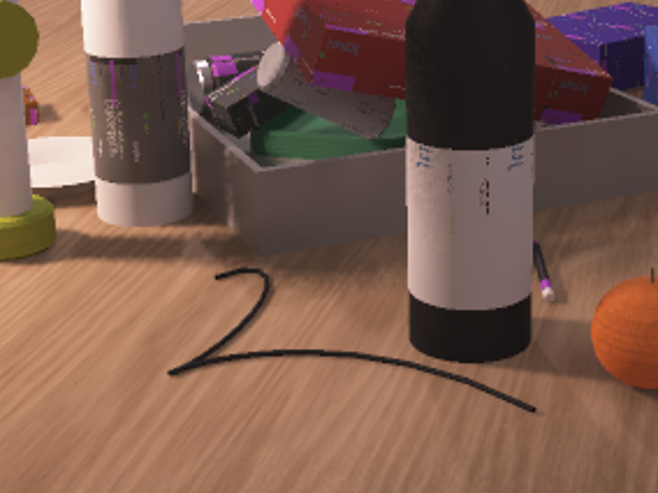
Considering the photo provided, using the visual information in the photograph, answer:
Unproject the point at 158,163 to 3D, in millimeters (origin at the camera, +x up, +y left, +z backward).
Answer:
(74, 150, -1282)

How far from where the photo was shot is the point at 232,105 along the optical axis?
1449mm

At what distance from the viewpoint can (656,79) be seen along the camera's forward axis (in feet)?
4.870

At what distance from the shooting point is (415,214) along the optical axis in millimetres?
1005

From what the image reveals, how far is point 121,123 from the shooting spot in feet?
4.152

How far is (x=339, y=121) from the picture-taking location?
1.397 metres

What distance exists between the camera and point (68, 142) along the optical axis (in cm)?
149.1

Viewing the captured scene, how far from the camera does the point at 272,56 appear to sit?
4.481 ft

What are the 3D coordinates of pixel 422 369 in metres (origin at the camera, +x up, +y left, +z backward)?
(-0.084, -0.064, -1.008)

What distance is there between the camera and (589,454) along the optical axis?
896 mm
